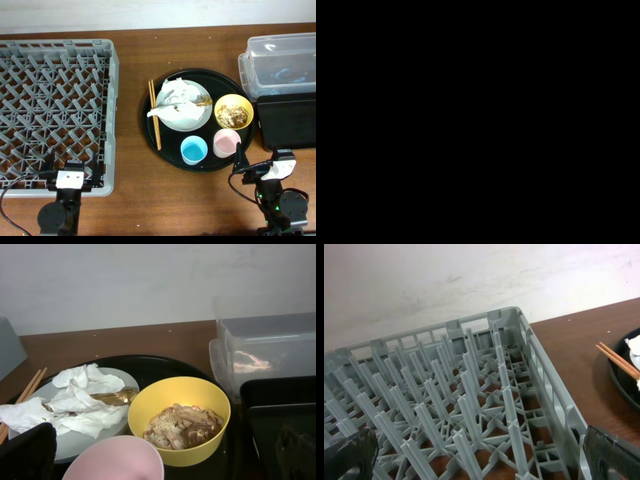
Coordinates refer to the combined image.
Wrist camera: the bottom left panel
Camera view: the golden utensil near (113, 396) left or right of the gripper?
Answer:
left
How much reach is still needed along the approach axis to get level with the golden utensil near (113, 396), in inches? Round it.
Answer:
8 inches
